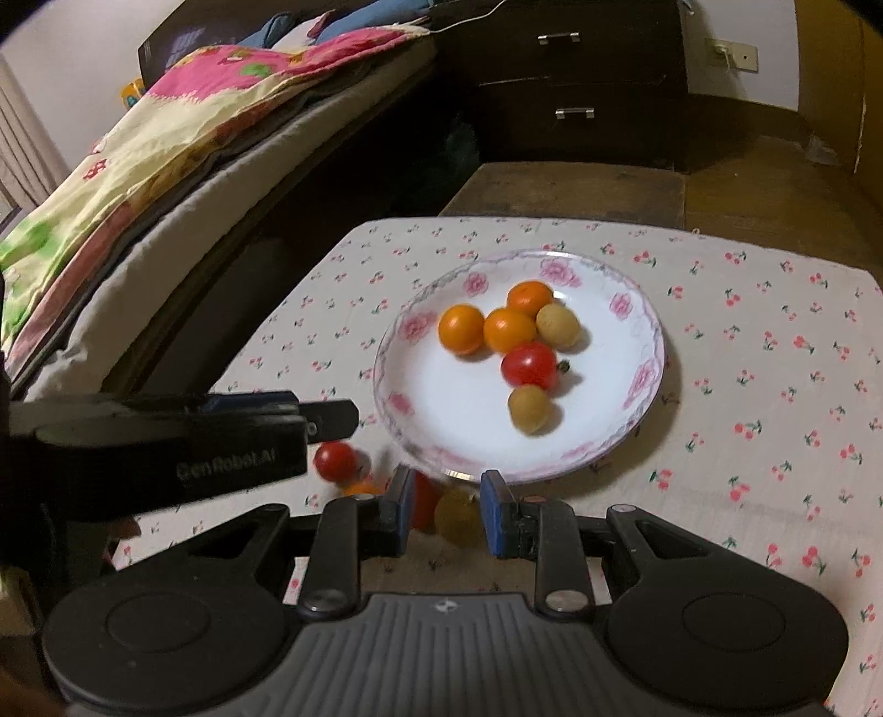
Looking at the picture, what's the actual width of the orange at (461, 325)?
A: 21 millimetres
B: 31 millimetres
Answer:
B: 31 millimetres
What's the length of the vector from the orange at (461, 325) to the cloth at (755, 449)?
A: 210 millimetres
B: 428 millimetres
Answer:
A: 210 millimetres
I need to know which is nearer the camera, the orange at (461, 325) or the dark dresser.
A: the orange
B: the dark dresser
Answer:
A: the orange
